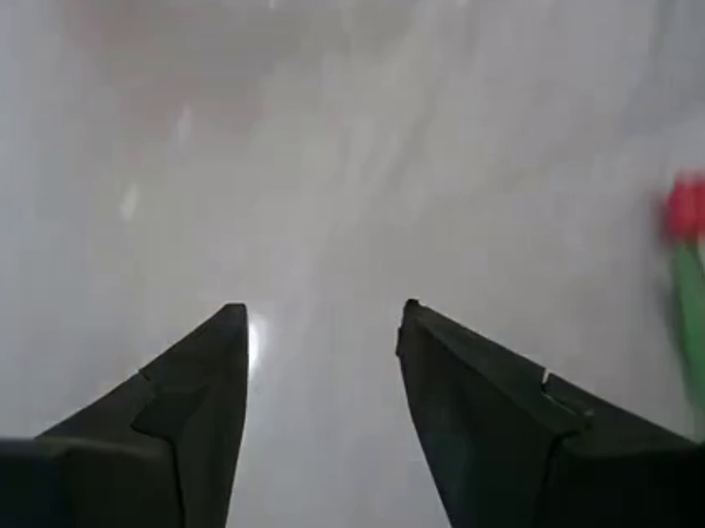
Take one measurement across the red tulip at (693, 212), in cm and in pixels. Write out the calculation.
Real size ≈ 5.1 cm
Opposite edges: (693, 174), (693, 241)
Size in pixels = 241 - 174 = 67 px
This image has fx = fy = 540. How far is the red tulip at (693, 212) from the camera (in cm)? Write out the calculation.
Distance from the camera = focal length × real size / size in pixels = 540 × 5.1 / 67 = 41.1 cm
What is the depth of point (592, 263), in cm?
37.8
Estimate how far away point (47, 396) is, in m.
0.26
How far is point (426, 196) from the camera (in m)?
0.35
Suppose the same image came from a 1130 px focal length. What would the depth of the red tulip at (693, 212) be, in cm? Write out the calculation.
Distance from the camera = focal length × real size / size in pixels = 1130 × 5.1 / 67 = 86.0 cm
